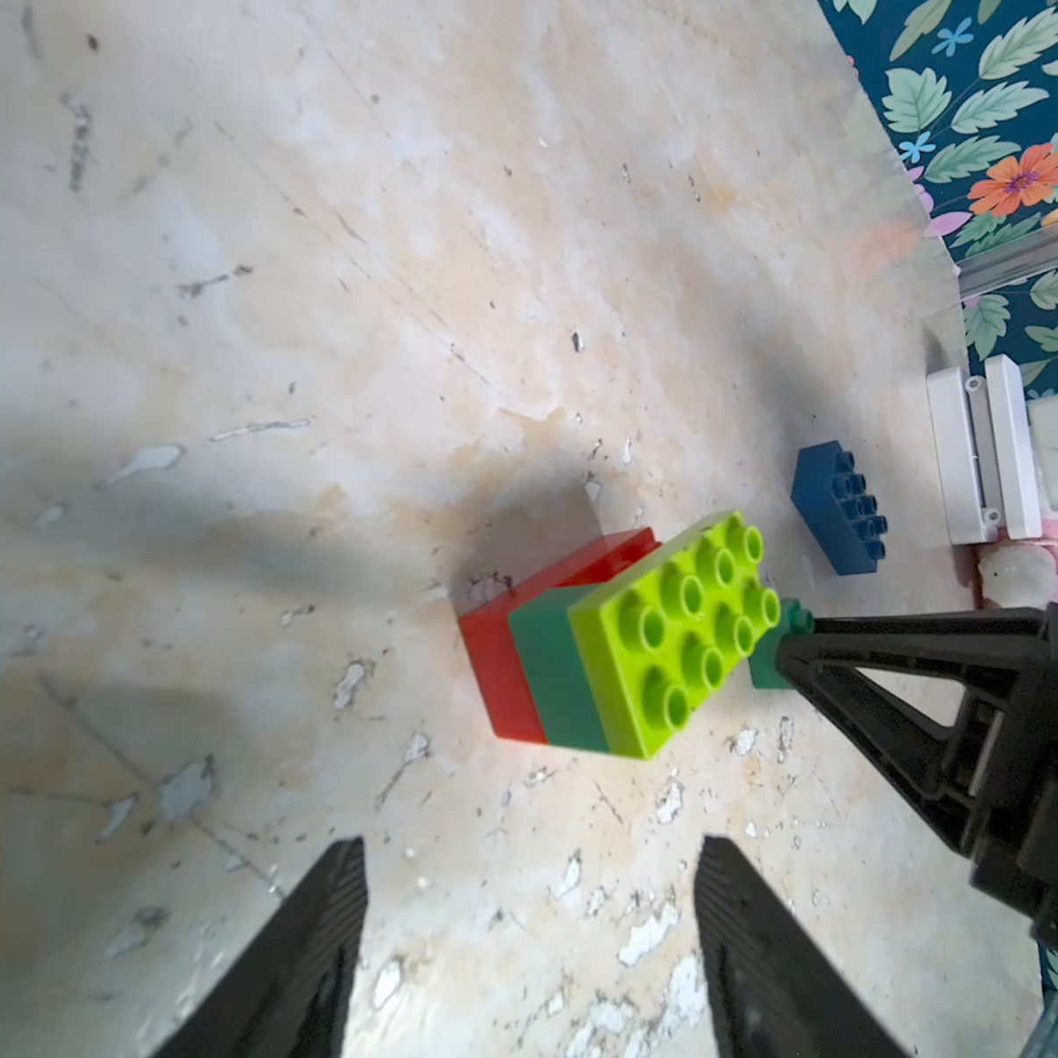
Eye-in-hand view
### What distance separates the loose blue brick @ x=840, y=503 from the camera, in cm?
28.5

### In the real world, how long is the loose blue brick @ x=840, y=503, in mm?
73

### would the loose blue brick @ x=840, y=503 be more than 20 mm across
yes

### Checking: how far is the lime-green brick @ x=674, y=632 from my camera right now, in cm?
12.8

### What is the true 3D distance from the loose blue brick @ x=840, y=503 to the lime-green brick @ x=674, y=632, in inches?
7.8

